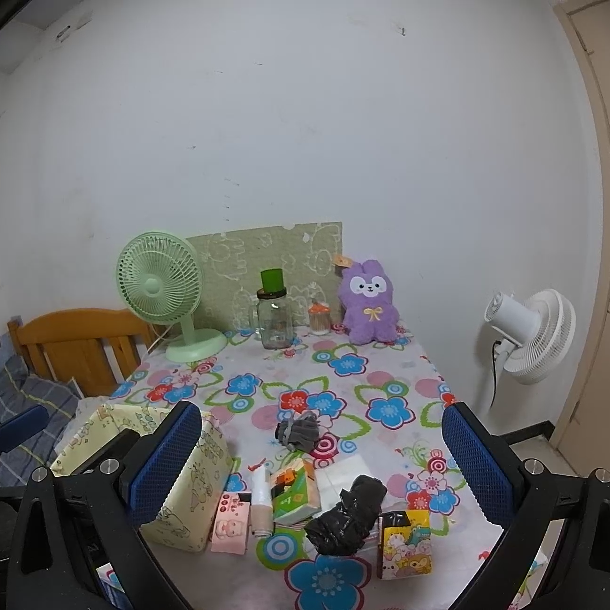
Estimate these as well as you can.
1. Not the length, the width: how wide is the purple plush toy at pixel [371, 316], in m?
0.120 meters.
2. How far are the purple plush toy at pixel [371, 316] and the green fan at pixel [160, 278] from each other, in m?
0.489 meters.
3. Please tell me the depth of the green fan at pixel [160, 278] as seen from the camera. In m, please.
0.543 meters.
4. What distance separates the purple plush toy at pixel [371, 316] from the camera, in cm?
68.3 centimeters.
